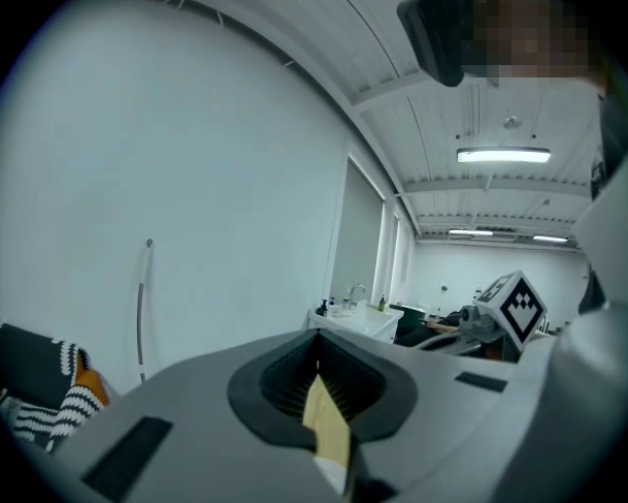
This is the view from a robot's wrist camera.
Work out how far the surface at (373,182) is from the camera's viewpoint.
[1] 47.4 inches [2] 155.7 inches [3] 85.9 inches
3
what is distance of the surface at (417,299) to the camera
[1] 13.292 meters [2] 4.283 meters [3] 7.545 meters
2
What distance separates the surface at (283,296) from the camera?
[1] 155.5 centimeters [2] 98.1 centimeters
2
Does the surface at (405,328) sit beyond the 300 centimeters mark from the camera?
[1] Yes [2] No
2
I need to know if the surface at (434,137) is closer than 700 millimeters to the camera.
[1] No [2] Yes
1
